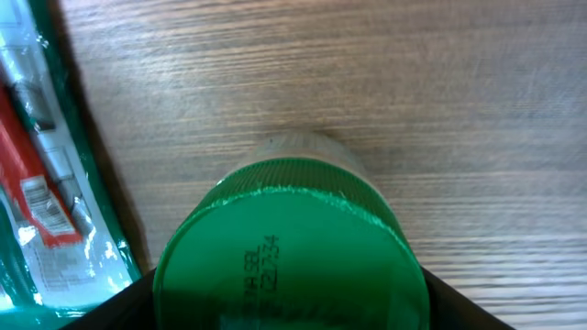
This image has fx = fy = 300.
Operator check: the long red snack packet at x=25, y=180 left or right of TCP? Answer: Left
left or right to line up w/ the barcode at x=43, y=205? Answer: Left
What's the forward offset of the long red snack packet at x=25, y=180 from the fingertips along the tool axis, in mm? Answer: About 55 millimetres
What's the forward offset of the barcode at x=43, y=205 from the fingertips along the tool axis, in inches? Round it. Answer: About 2 inches
